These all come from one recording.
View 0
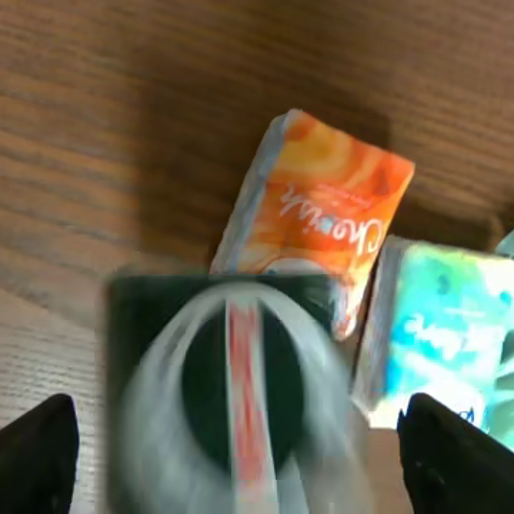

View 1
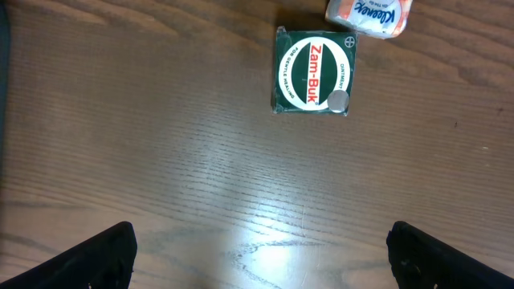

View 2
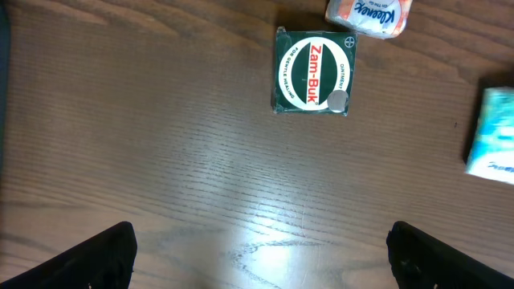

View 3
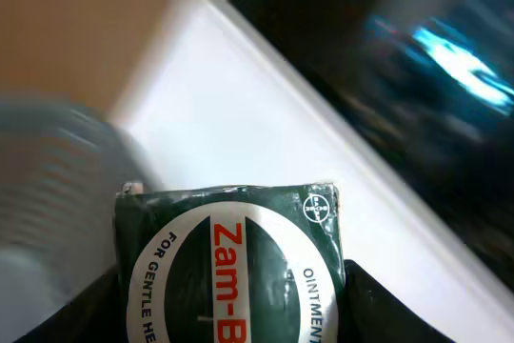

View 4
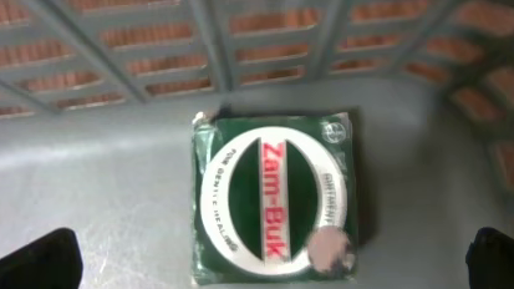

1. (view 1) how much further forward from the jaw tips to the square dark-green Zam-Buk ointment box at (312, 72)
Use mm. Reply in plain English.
It's 135 millimeters.
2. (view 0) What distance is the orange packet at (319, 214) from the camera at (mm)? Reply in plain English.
Estimated at 162 millimeters.
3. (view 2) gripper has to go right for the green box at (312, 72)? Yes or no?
Yes.
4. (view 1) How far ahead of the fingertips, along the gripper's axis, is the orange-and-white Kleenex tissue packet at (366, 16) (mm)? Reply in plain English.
Approximately 138 millimeters.
